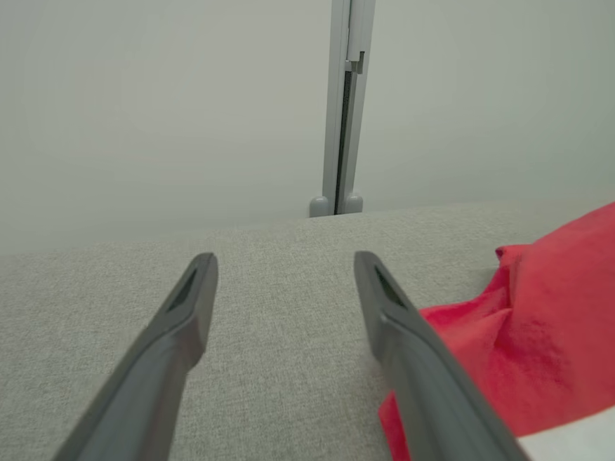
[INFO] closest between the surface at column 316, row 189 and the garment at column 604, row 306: garment at column 604, row 306
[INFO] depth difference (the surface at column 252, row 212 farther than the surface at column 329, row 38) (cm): 12.4
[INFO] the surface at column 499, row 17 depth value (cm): 61.8
